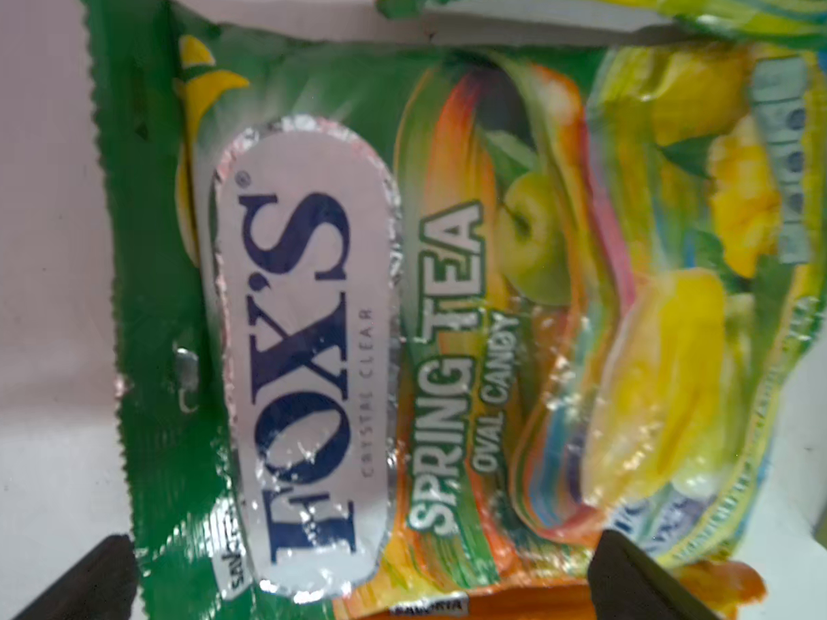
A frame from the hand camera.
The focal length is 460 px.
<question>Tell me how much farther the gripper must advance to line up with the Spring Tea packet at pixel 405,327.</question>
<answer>1.2 centimetres.</answer>
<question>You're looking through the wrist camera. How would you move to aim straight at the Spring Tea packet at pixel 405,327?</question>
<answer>Right 1.0 centimetres, up 4.6 centimetres.</answer>
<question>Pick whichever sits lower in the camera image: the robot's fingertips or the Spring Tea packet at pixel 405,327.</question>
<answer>The robot's fingertips.</answer>
